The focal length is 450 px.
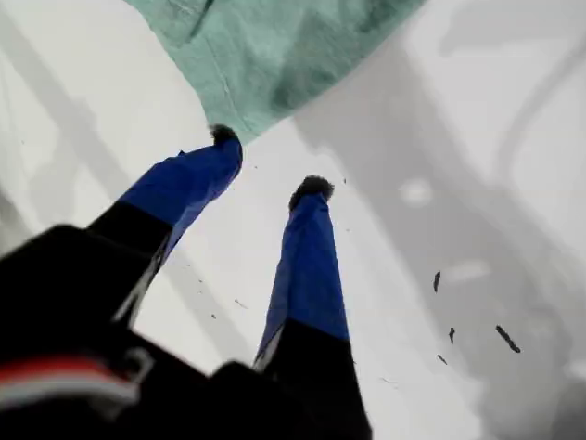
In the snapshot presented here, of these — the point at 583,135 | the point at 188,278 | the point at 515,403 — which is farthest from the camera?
the point at 188,278

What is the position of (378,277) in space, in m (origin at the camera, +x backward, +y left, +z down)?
(-0.241, -0.045, 0.030)

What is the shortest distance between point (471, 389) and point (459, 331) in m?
0.04

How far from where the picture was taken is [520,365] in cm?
22.0

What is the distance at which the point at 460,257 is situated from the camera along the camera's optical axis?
0.21 meters

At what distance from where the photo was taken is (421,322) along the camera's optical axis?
24.0cm

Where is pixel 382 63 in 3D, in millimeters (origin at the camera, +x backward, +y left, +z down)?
(-192, -37, -66)

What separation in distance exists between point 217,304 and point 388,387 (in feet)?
0.42

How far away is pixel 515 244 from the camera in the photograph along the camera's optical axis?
0.645 feet

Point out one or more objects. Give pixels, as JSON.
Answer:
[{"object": "cloth", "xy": [276, 53]}]

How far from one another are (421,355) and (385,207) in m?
0.09

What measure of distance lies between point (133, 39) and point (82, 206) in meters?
0.15

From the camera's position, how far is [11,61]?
0.32 metres

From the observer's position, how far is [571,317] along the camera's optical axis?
19.7 centimetres

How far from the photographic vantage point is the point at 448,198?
20.3cm

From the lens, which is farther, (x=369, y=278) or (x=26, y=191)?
(x=26, y=191)

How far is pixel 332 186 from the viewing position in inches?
9.10

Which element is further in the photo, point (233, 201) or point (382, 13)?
point (233, 201)
